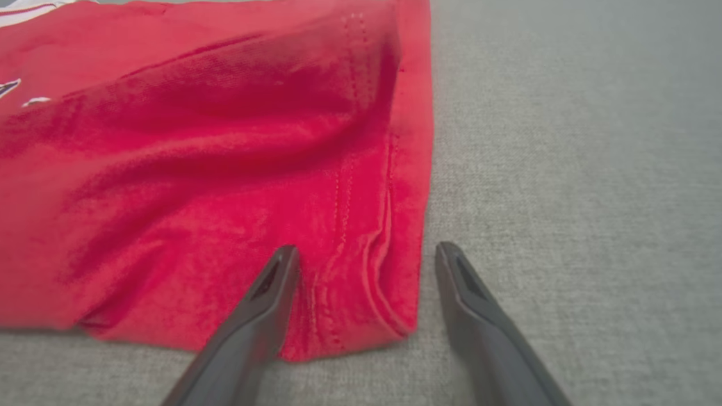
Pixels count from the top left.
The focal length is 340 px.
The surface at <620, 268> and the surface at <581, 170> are 0.038 m apart.
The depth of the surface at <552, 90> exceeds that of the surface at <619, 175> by 0.034 m.
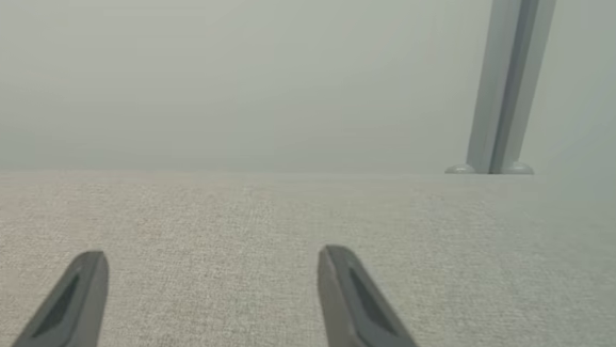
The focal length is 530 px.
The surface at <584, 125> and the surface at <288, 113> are 0.365 m apart.
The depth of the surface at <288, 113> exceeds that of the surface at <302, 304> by 0.461 m.
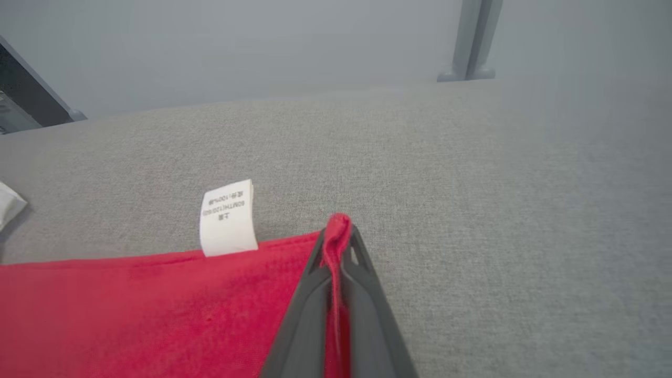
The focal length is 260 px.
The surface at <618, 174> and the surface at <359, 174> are 0.164 m apart.
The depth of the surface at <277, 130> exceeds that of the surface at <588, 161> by 0.065 m.
